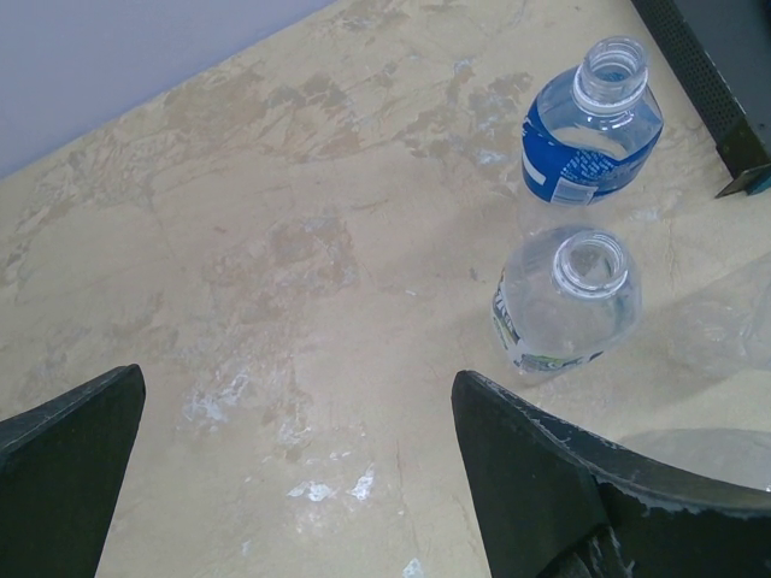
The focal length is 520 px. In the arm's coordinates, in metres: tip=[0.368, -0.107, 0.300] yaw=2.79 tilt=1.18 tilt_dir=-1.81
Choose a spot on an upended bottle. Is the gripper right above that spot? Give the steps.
Upended bottle: pixel (594, 119)
Going straight down, the gripper lands at: (408, 433)
Error right in the picture ≈ 0.120 m
Error up in the picture ≈ 0.139 m
Picture right, in the arm's axes = (cos(yaw), sin(yaw)) = (cos(2.79), sin(2.79)) = (-0.939, 0.344)
Picture up, in the arm's axes = (-sin(yaw), cos(yaw)) = (-0.344, -0.939)
Move = error right · picture right + error up · picture up = 0.120 · (-0.939, 0.344) + 0.139 · (-0.344, -0.939) = (-0.160, -0.089) m
New position = tip + move = (0.368, -0.107) + (-0.160, -0.089) = (0.208, -0.196) m
Length of the move = √((-0.160)² + (-0.089)²) = 0.183 m
Lined up (within 0.02 m)? 0.183 ≥ 0.02, so no
